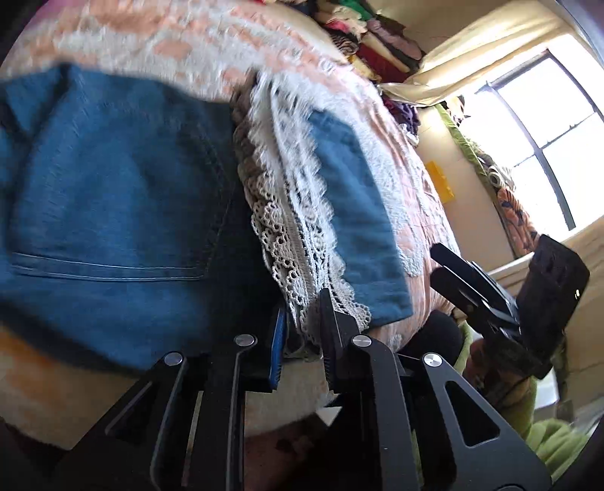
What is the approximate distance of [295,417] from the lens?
14.4cm

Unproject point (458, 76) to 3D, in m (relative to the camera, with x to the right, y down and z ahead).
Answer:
(1.165, -1.221, 1.096)

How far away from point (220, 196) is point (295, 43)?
1.816 feet

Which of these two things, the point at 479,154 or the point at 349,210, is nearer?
the point at 349,210

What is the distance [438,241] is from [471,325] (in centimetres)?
29.6

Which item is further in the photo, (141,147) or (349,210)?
(349,210)

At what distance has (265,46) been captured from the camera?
29.3 cm

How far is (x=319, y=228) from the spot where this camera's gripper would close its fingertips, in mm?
46

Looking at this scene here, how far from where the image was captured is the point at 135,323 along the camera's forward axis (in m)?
0.07

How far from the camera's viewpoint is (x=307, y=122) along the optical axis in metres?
0.20

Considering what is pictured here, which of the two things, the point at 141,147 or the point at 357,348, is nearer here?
the point at 357,348

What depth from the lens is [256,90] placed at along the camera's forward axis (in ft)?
0.48

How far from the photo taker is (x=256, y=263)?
0.430 ft

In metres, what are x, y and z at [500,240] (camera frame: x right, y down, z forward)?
(1.367, -0.007, 1.161)

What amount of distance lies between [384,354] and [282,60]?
417 mm

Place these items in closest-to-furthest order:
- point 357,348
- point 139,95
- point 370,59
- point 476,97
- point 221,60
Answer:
point 357,348 < point 139,95 < point 221,60 < point 370,59 < point 476,97

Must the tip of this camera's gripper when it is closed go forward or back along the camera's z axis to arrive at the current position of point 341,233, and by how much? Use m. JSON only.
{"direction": "forward", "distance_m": 0.059}

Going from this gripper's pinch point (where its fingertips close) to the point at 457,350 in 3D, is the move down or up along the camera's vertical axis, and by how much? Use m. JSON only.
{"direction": "down", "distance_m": 0.133}

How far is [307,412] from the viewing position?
0.15 meters

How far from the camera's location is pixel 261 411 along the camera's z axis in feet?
0.42

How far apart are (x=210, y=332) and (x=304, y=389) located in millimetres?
95

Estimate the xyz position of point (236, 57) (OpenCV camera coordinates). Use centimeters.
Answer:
(-8.3, -23.4, 22.0)

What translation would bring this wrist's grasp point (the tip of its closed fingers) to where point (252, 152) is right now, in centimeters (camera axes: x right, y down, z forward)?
(-3.0, -8.9, 0.4)

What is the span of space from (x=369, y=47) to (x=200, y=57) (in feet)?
5.68

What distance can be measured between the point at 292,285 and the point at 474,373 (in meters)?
0.22

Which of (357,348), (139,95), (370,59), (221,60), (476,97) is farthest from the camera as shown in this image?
(476,97)

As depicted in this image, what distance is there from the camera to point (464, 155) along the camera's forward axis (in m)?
1.37
